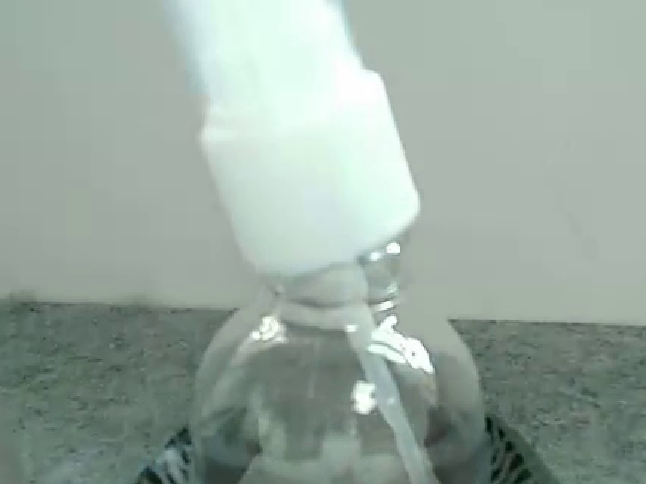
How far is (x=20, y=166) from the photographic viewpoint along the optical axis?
0.329 m

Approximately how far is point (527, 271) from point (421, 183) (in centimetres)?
6.0

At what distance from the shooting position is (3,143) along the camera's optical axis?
32.6 cm

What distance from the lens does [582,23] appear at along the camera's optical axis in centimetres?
24.5

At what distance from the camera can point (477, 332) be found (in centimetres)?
28.3

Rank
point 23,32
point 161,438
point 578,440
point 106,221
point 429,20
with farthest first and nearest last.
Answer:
point 106,221, point 23,32, point 429,20, point 161,438, point 578,440

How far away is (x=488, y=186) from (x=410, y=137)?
0.126ft

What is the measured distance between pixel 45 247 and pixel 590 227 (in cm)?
25.7

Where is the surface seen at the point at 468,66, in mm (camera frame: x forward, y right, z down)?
(261, 56, -68)

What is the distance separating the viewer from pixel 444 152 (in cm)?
27.6

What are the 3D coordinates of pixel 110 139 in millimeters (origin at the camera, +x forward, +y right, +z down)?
(311, -94, -45)

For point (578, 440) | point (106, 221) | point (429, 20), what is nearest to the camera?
point (578, 440)

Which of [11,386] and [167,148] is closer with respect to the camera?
[11,386]

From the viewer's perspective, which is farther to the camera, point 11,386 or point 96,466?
point 11,386

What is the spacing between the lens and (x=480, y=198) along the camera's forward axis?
0.279m

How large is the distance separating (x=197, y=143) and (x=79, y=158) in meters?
0.059

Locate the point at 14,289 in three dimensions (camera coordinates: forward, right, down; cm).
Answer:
(35.7, -15.8, 2.5)

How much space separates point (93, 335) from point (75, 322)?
0.020 metres

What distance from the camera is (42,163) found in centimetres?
32.5

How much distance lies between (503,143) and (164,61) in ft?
0.474

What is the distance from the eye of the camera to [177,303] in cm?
33.6

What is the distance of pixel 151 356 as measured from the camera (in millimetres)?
291

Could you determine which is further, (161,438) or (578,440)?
(161,438)
